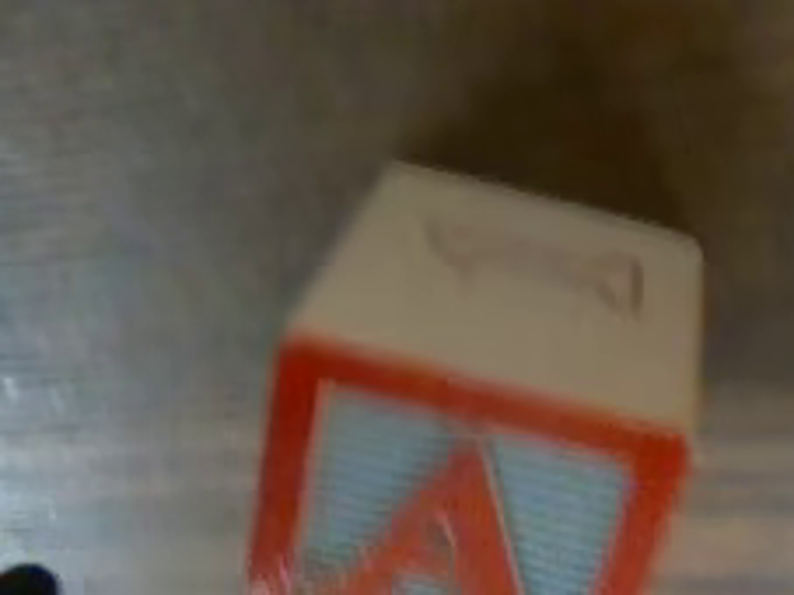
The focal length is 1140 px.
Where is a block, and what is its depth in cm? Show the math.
Location: (484, 379)
Opposite edges: (274, 385), (677, 489)
Apparent size = √((677 - 274)² + (489 - 385)²) = 416 px
True size ≈ 2.9 cm
Distance from the camera = focal length · true size / apparent size = 1140 · 2.9 / 416 = 7.9 cm
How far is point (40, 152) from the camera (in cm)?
11.1
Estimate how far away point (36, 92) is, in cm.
10.9
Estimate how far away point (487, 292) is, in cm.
8.8
